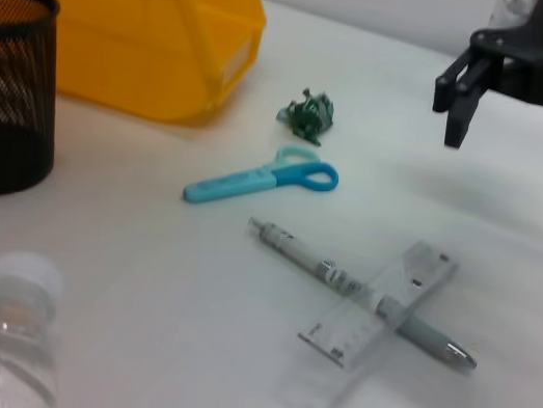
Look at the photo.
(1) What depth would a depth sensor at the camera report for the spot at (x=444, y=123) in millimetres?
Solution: approx. 605 mm
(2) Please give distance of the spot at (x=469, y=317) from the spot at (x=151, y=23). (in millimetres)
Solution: approx. 281 mm
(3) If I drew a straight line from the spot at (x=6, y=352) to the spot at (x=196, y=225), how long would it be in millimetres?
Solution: approx. 181 mm
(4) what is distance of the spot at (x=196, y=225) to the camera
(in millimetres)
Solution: approx. 385 mm
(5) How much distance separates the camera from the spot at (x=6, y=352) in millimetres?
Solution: approx. 212 mm
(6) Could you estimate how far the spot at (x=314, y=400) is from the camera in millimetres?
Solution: approx. 293 mm
